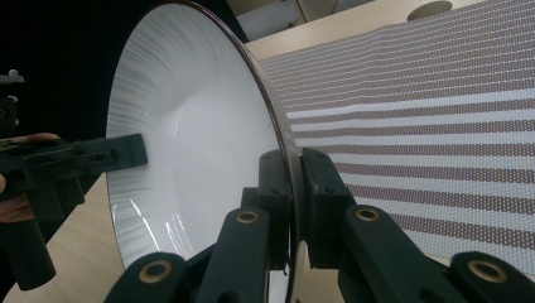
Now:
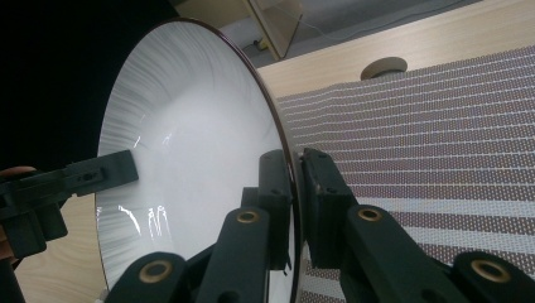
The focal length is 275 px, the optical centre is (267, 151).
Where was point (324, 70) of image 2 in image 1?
[372, 17]
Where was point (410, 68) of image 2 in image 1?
[456, 7]
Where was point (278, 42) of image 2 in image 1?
hidden
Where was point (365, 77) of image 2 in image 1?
[411, 19]
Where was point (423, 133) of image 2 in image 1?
[463, 52]
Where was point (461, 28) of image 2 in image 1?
out of view
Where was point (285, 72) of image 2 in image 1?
[334, 23]
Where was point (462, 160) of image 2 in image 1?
[498, 67]
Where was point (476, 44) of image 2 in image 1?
out of view
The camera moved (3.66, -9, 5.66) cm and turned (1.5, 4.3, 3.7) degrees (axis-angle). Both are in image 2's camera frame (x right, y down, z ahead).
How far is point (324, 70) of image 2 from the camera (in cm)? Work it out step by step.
In image 1: (372, 17)
Lens distortion: small
With the camera's turn undone = (372, 17) rotated by (-1.5, -4.3, -3.7) degrees = (340, 23)
Shift in y = 23 - 70 = -47 px
Pixels from centre = 23 - 151 = -128 px
Depth = (focal length * move down - pixels from centre * move ahead) / shift = (275 * (-9) - (-128) * 5.66) / (-47) = (-2475 - (-724.48)) / (-47) = -1750.52 / (-47) = 37.2 cm
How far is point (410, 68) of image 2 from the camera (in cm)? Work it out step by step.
In image 1: (456, 7)
Lens distortion: small
With the camera's turn undone = (456, 7) rotated by (-1.5, -4.3, -3.7) degrees = (416, 12)
Shift in y = 12 - 68 = -56 px
Pixels from centre = 12 - 151 = -139 px
Depth = (focal length * move down - pixels from centre * move ahead) / shift = (275 * (-9) - (-139) * 5.66) / (-56) = (-2475 - (-786.74)) / (-56) = -1688.26 / (-56) = 30.1 cm
